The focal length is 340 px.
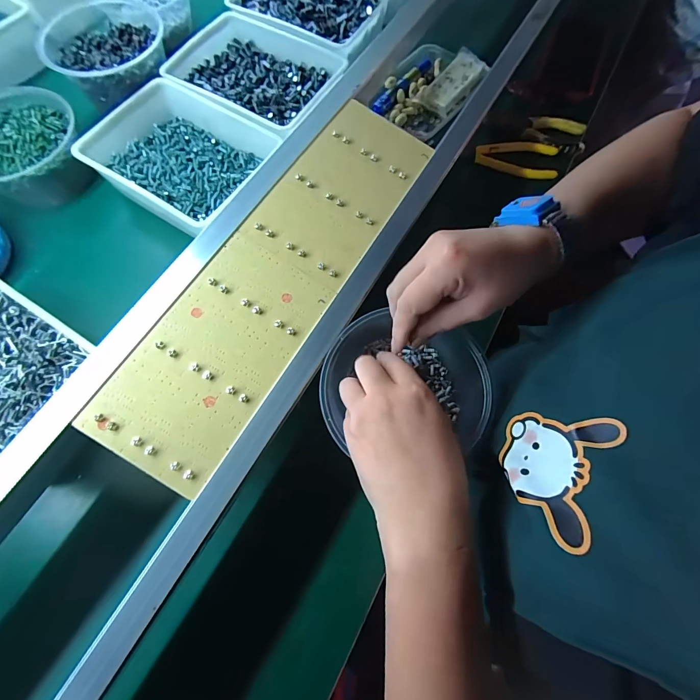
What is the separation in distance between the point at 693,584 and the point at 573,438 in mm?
77

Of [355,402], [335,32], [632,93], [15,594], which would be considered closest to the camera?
[355,402]

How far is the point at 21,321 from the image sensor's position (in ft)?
1.052

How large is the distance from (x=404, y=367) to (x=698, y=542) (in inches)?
6.82

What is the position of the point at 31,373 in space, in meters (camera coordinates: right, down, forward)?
(-0.282, 0.021, 0.300)

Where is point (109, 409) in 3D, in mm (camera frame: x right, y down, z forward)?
(-184, 46, 259)

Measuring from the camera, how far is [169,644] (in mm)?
288

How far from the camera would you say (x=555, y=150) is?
0.456 meters

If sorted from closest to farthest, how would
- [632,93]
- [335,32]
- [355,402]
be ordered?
[355,402] → [335,32] → [632,93]

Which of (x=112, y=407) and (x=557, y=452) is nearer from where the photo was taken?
(x=557, y=452)

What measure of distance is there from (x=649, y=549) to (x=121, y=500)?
0.402 m

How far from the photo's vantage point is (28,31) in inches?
19.76

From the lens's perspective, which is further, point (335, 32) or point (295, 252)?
point (335, 32)

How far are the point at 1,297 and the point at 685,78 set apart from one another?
1264 millimetres

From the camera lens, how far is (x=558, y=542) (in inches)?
6.97

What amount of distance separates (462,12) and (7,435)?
36.68 inches

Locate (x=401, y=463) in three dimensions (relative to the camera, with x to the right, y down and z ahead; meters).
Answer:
(0.033, 0.072, 0.216)

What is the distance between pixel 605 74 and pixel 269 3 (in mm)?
516

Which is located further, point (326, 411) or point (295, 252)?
point (295, 252)

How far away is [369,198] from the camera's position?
1.115 ft

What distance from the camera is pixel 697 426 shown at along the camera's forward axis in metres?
0.164

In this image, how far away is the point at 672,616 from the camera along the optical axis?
0.138 meters

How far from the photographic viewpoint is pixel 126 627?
8.97 inches
